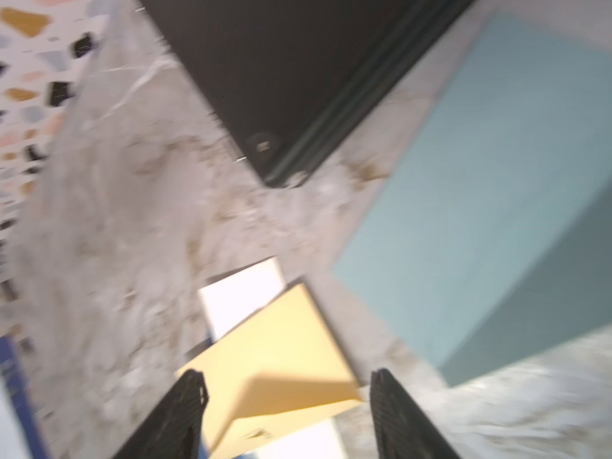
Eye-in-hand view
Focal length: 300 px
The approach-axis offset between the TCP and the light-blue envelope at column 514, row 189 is 125 millimeters.
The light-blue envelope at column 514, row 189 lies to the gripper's right.
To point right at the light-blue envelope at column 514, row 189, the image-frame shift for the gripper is up.
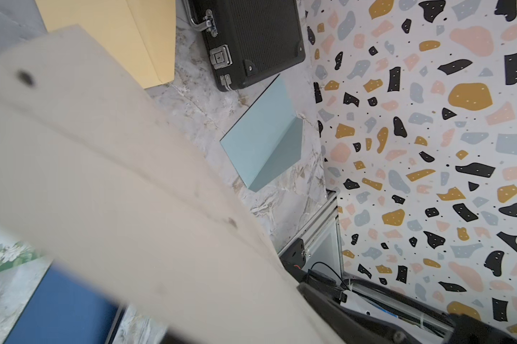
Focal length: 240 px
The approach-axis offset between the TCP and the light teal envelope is 379 millimeters.
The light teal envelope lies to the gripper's right.
